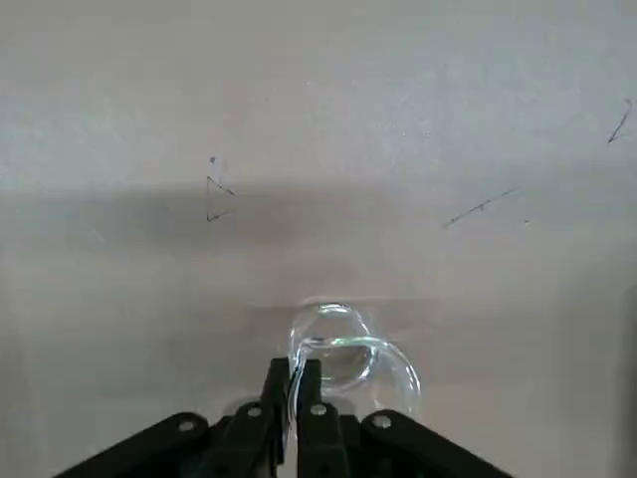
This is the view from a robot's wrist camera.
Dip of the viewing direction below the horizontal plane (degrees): 79
